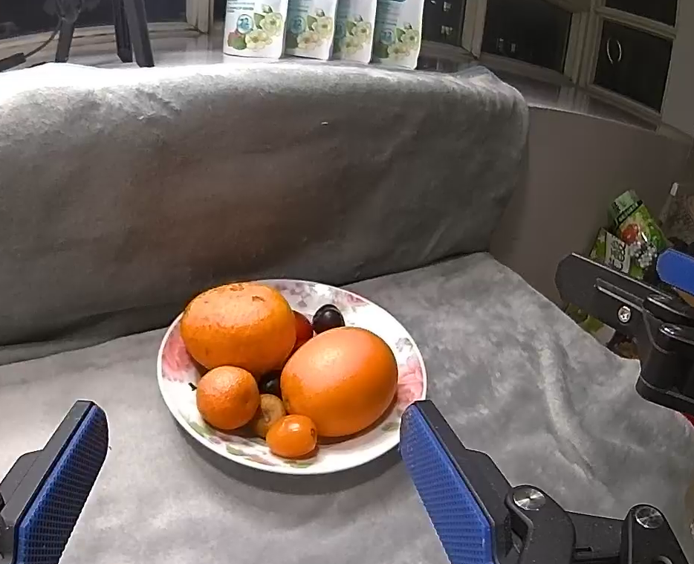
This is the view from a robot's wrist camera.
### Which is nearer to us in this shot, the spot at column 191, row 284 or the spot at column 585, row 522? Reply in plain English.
Looks like the spot at column 585, row 522.

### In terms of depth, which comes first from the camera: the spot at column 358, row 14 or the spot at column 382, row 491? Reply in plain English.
The spot at column 382, row 491 is closer to the camera.

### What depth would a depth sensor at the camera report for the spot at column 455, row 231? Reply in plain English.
Looks like 18.8 in.

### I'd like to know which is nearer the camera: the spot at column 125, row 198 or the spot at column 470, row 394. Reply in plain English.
The spot at column 125, row 198 is closest.

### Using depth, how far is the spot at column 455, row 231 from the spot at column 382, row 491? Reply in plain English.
Looks like 11.8 in.

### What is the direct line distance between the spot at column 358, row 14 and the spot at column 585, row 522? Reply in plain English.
~21.8 in

